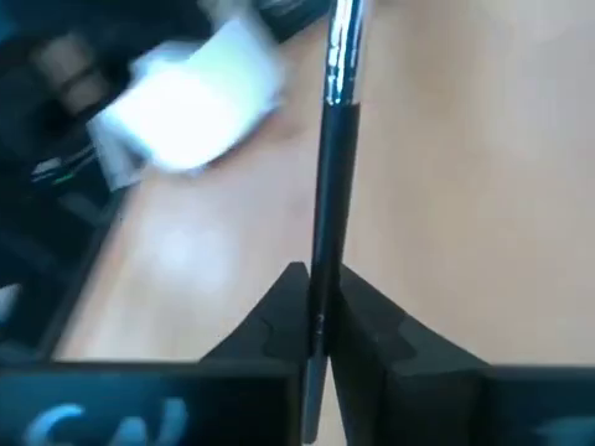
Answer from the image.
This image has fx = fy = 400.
Camera distance of the spot at pixel 195,239 in millimeters? Reply in plain English.
Answer:
The spot at pixel 195,239 sits 285 mm from the camera.
Which of the spot at pixel 122,346 or the spot at pixel 29,55 is the shorter distance from the camera? Reply in plain English.
Answer:
When the spot at pixel 122,346 and the spot at pixel 29,55 are compared by distance to the camera, the closer is the spot at pixel 29,55.
The spot at pixel 46,426: more than 20 mm from the lens or not?
Answer:
yep
Could you estimate how far the spot at pixel 515,229 is from the camera in millimeters? Reply in plain English.
Answer:
Relative to the camera, the spot at pixel 515,229 sits at a depth of 147 mm.
